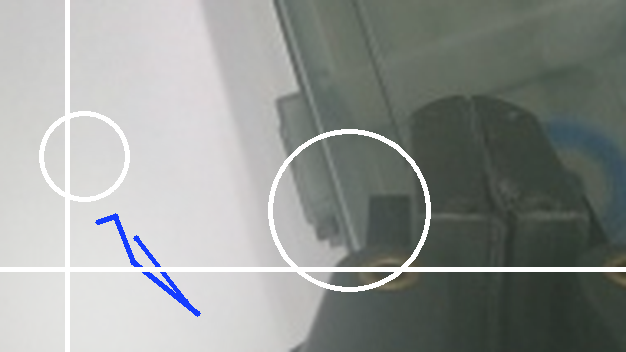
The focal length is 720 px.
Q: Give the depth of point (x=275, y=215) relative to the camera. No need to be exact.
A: 16 centimetres
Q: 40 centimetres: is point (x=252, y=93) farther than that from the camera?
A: no
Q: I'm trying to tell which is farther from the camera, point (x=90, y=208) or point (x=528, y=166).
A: point (x=90, y=208)
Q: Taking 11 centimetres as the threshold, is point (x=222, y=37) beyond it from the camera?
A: yes
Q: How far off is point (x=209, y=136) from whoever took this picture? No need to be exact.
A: 17 centimetres
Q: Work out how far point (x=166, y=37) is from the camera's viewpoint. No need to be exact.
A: 17 centimetres
